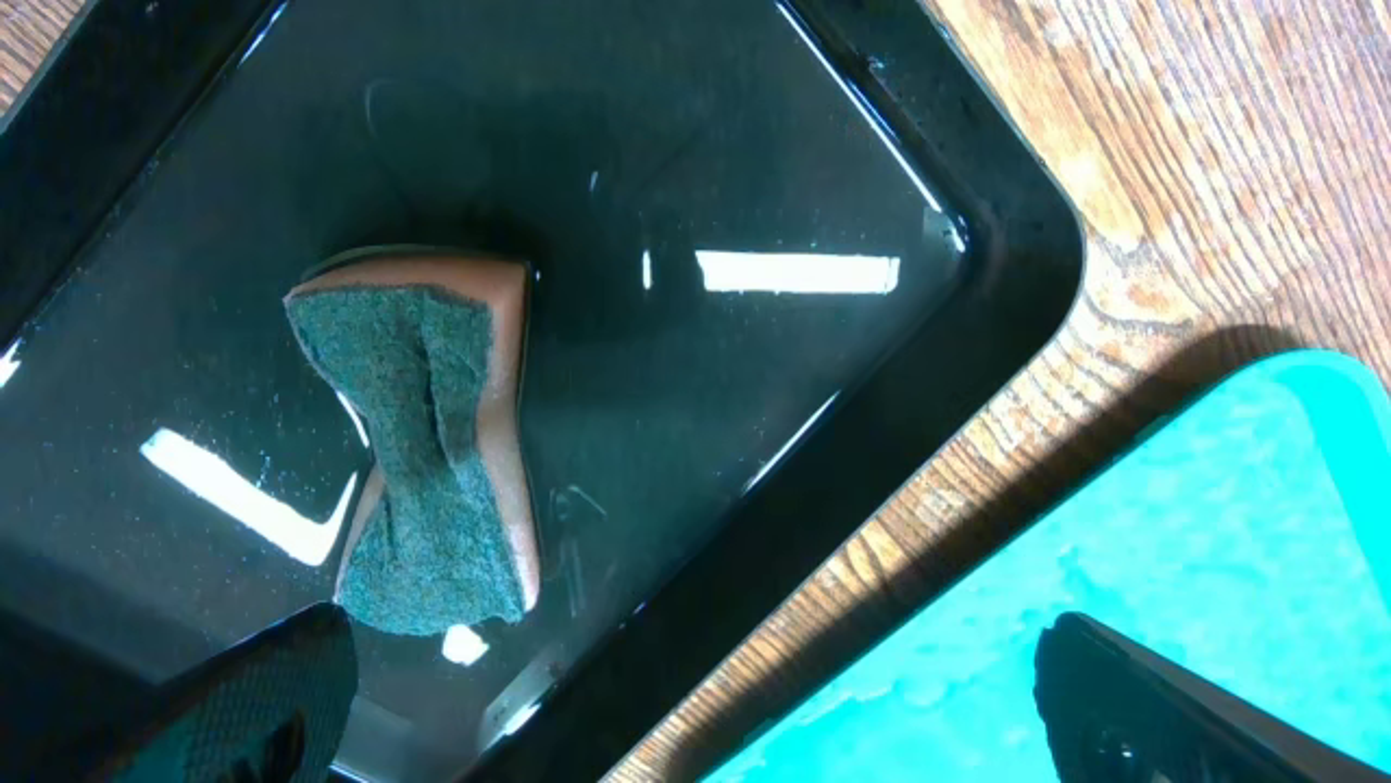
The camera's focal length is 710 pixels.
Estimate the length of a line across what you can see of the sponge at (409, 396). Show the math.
True size ≈ 9.6 cm
Edge pixels: (403, 254), (421, 634)
Size in pixels = √((421 − 403)² + (634 − 254)²) = 380 px
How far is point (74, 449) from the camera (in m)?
0.17
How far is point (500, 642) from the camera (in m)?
0.22
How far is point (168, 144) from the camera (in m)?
0.16
